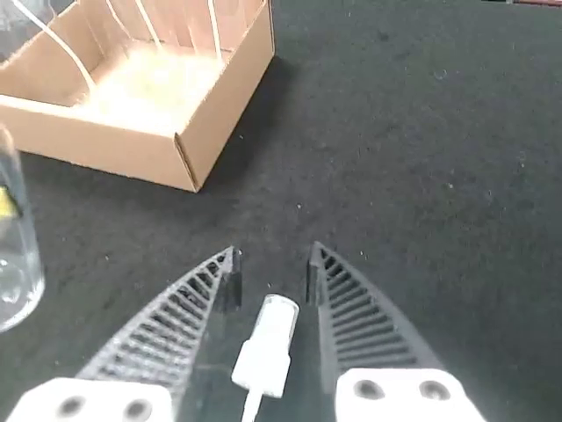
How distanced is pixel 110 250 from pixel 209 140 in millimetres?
89

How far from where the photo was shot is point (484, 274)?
201 millimetres

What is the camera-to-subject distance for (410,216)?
22.5 cm

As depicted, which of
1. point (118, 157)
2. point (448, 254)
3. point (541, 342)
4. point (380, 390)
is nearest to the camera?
point (380, 390)

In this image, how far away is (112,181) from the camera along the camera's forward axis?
0.265 m

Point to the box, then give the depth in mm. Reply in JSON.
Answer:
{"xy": [133, 132], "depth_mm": 220}

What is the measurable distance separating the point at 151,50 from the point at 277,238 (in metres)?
0.217

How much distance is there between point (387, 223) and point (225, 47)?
0.652 feet

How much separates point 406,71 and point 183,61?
17.7cm

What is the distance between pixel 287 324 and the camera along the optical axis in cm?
18.6

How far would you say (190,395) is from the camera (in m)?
0.084

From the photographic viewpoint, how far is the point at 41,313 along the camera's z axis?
0.706 ft

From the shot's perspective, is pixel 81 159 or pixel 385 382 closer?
pixel 385 382

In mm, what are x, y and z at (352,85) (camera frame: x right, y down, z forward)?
(57, -89, 294)

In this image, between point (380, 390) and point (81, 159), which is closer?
point (380, 390)

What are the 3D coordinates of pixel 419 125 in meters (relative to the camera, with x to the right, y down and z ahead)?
(0.095, -0.054, 0.264)

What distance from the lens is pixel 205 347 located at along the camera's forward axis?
3.85 inches

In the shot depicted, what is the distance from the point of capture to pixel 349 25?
1.113ft
